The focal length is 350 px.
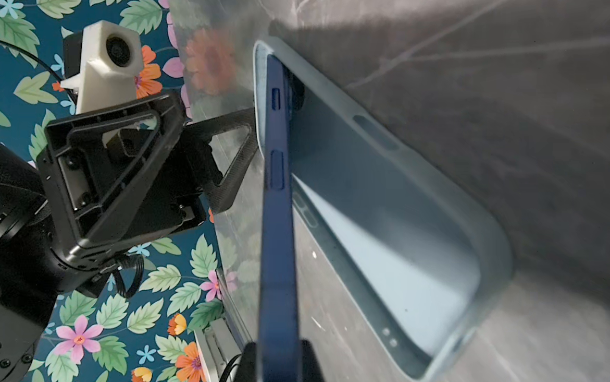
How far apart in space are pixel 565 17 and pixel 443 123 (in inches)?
1.45

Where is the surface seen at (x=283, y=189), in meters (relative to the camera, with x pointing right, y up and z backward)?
(-0.007, 0.001, -0.102)

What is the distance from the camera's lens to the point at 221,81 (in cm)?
30.3

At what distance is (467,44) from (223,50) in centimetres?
22.5

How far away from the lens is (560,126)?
0.247 ft

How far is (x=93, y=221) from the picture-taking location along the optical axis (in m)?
0.17

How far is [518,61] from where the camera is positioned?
7.8 centimetres

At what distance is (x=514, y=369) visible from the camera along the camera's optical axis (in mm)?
105

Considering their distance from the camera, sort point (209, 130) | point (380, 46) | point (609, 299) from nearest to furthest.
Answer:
point (609, 299) → point (380, 46) → point (209, 130)

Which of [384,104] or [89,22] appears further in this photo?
[89,22]

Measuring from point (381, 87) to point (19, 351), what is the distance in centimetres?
27.9

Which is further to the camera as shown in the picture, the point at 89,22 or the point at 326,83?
the point at 89,22

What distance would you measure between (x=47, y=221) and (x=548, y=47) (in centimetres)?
27.7

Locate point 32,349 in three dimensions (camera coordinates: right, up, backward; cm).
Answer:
(-18.9, -10.2, -23.6)

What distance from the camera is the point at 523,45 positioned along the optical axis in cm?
7.6

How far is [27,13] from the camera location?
0.45 meters

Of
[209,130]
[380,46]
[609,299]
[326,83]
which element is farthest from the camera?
[209,130]

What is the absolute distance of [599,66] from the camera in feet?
0.22

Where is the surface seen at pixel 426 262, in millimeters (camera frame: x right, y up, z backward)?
(38, -20, -118)

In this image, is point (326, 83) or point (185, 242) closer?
point (326, 83)

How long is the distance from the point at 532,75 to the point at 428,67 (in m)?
0.03

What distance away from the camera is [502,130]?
0.09m

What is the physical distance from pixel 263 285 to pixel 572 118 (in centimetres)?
7.1
